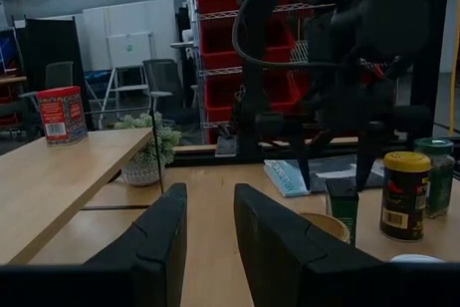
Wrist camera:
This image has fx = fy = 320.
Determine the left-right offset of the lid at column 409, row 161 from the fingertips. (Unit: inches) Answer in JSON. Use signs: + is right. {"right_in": 10.2}
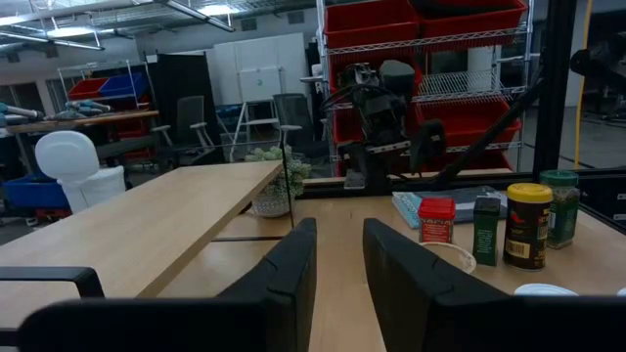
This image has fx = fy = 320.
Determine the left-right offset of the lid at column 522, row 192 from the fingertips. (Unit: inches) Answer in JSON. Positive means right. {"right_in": 9.8}
